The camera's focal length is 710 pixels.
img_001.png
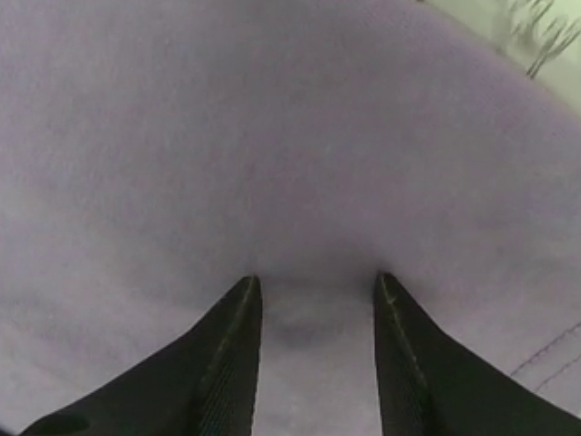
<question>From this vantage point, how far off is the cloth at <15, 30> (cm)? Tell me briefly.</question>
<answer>The cloth at <15, 30> is at a depth of 12.4 cm.</answer>
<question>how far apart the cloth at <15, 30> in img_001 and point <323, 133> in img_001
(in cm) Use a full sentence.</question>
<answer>The estimated distance from point <323, 133> in img_001 to the cloth at <15, 30> in img_001 is 5.7 cm.</answer>
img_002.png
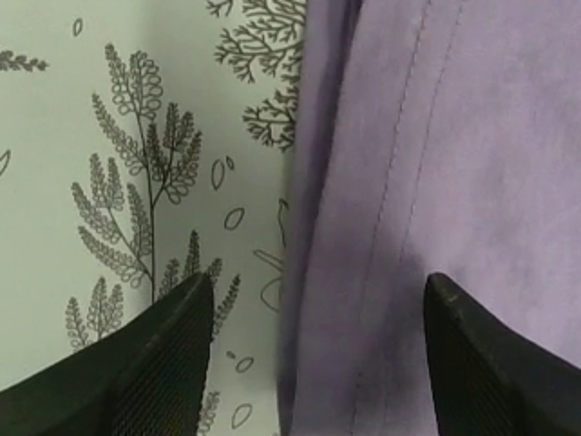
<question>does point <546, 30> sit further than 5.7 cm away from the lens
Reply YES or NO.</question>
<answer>YES</answer>
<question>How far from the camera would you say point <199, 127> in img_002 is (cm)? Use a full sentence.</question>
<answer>Along the camera's viewing axis, point <199, 127> in img_002 is 14.5 cm out.</answer>
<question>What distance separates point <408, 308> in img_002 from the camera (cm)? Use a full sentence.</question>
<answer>In camera coordinates, point <408, 308> in img_002 has a depth of 15.5 cm.</answer>
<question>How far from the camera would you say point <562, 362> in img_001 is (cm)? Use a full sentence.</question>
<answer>From where the picture was taken, point <562, 362> in img_001 is about 15.8 cm away.</answer>
